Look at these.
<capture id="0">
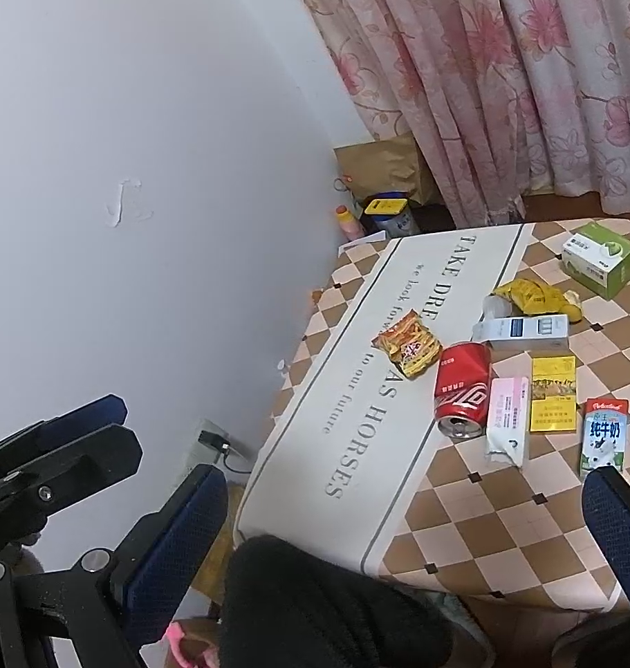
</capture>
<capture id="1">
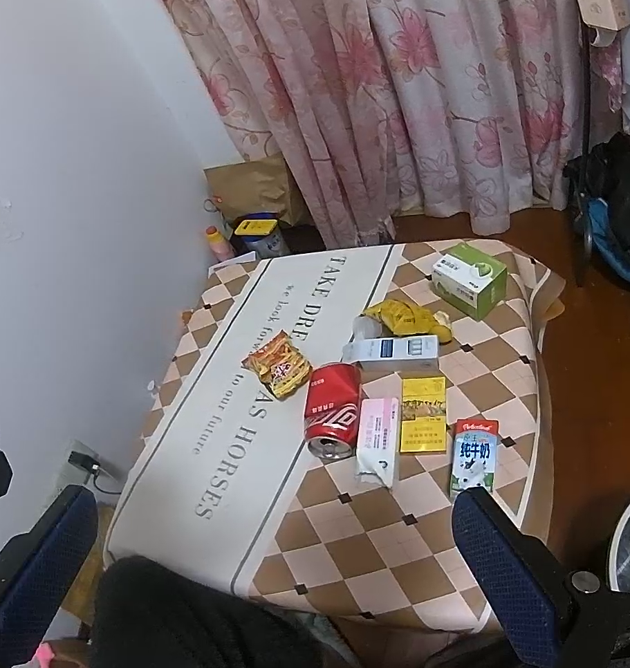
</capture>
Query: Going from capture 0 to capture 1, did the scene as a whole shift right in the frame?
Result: No
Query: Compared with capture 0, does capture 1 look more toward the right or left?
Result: Right
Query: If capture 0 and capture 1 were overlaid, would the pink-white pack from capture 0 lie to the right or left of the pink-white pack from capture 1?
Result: Right
